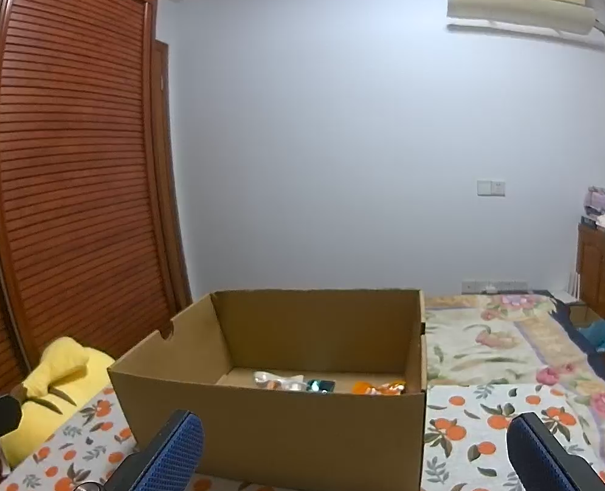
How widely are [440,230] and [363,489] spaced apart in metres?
1.964

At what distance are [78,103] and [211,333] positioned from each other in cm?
91.0

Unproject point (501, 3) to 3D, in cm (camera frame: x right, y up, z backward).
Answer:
(101.2, 141.0, -154.9)

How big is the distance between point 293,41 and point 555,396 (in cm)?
223.7

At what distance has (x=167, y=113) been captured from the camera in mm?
2240

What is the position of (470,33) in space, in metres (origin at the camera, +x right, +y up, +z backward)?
(0.901, 1.287, -1.775)

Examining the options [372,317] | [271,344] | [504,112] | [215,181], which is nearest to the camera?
[372,317]

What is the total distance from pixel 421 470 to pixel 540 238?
2.120 metres

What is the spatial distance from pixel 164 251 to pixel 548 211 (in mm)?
2026

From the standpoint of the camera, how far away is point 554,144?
177.2 cm

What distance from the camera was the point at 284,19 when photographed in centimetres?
202.0

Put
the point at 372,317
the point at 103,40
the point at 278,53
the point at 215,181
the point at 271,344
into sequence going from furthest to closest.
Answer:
the point at 215,181 > the point at 278,53 > the point at 103,40 > the point at 271,344 > the point at 372,317

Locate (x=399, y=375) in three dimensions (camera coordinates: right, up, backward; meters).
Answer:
(0.129, -0.175, -0.470)

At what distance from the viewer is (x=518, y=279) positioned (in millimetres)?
1996

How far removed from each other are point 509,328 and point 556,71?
1653 millimetres

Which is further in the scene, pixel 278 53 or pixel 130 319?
pixel 278 53

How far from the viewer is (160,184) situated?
135.9 centimetres

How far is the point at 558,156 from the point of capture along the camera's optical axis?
1.776 meters

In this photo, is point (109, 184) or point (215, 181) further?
point (215, 181)

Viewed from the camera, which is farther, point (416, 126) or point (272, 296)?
point (416, 126)

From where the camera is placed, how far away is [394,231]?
213.4 centimetres

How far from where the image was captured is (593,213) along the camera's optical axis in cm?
166.4

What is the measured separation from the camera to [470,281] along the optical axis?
2078 mm
